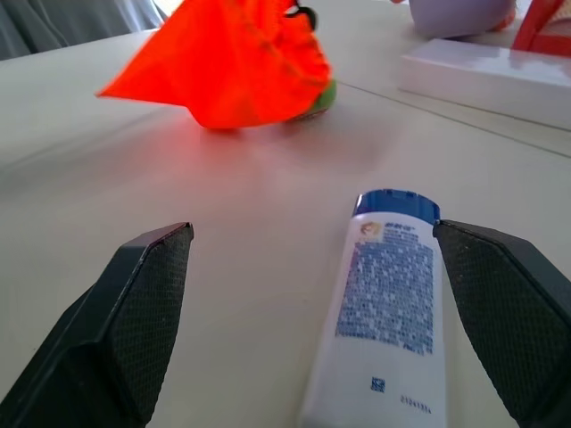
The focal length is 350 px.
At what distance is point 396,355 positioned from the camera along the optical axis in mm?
120

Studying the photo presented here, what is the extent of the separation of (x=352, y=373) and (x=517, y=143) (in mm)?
239

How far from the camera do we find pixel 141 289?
0.067 metres

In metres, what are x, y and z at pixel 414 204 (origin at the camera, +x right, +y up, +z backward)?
(0.068, 0.005, -0.181)

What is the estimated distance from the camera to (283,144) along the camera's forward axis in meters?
0.279

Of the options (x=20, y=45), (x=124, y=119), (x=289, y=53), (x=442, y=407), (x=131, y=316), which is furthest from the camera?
(x=20, y=45)

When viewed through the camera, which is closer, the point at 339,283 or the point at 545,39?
the point at 339,283

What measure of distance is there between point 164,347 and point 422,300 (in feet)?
0.332

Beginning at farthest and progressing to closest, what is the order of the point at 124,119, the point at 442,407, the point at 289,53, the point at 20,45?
the point at 20,45, the point at 124,119, the point at 289,53, the point at 442,407

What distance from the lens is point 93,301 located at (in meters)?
0.061

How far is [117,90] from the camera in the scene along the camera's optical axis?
0.254m

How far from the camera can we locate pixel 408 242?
0.159 m

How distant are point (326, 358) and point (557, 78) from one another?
300 mm

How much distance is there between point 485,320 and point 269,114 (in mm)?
196

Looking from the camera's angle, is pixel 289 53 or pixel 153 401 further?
pixel 289 53

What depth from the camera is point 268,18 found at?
21.6 cm

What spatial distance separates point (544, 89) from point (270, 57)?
0.733 feet

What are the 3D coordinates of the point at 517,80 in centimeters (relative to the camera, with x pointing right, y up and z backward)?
(19.4, 11.0, -28.8)

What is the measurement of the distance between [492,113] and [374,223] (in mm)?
216

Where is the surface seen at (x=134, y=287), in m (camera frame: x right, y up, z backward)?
(-0.027, -0.014, -0.065)

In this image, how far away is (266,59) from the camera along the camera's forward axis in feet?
0.727

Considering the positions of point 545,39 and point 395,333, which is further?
point 545,39

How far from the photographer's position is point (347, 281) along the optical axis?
5.79 inches
